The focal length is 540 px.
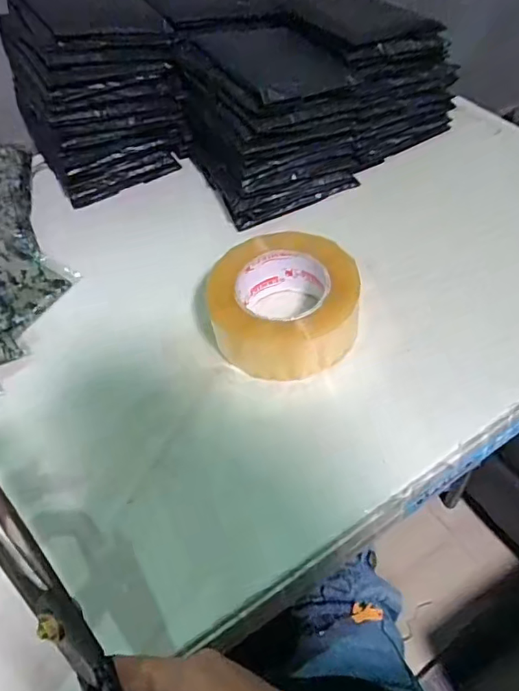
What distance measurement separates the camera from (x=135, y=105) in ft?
1.873

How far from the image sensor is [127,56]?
53.5 centimetres

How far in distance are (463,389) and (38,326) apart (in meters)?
0.390

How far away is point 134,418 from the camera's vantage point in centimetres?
44.7

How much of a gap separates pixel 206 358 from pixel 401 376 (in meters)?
0.169

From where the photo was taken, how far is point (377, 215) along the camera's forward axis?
0.521 m

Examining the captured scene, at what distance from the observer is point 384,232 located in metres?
0.518

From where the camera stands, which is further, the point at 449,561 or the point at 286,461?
the point at 449,561

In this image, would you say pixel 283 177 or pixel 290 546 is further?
pixel 283 177

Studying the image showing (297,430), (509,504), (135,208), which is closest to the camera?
(297,430)

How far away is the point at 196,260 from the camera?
1.806ft

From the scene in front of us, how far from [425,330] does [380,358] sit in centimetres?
4.7

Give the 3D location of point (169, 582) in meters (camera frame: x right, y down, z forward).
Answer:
(-0.060, 0.160, 0.361)

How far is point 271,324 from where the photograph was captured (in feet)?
1.430

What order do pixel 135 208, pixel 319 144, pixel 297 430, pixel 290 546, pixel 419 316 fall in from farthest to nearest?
pixel 135 208 → pixel 319 144 → pixel 419 316 → pixel 297 430 → pixel 290 546

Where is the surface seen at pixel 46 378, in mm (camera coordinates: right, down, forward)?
(-193, 30, 484)

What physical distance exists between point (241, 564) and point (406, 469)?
0.137 meters

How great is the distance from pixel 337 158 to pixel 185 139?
18.6 centimetres

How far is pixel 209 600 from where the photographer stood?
35.8 centimetres

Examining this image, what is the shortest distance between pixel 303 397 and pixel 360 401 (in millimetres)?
46

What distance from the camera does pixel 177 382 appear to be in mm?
467

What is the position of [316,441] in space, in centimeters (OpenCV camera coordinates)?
(4.4, 7.5, 41.9)

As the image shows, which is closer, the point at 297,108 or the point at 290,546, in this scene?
the point at 290,546
